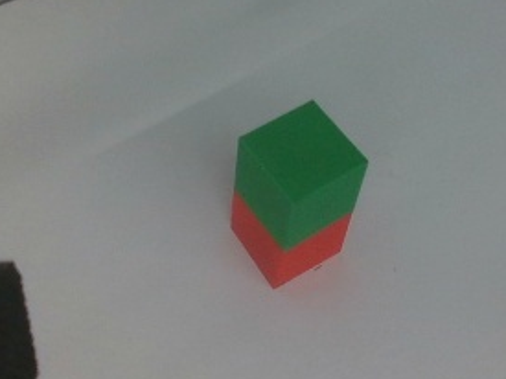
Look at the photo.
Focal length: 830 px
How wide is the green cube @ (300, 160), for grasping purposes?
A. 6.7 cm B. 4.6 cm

A.

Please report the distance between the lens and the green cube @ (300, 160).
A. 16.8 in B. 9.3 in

A.

